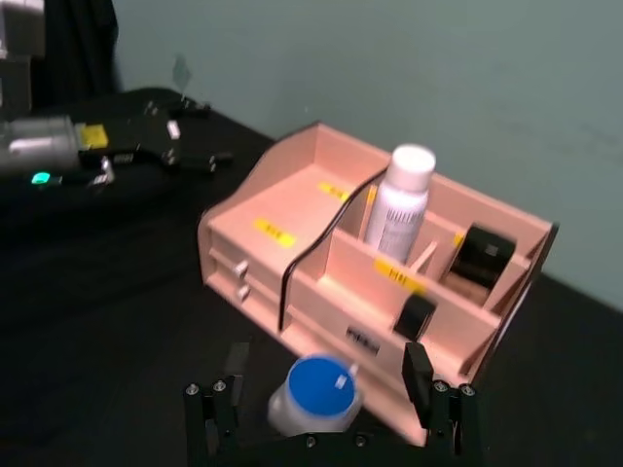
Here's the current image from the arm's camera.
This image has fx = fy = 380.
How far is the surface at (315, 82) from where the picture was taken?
60.8 centimetres
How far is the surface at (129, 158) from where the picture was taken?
38.5 centimetres
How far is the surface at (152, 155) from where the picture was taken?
38.8 centimetres
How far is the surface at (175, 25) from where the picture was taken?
75.1 centimetres
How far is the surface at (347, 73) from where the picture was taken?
56.8 centimetres
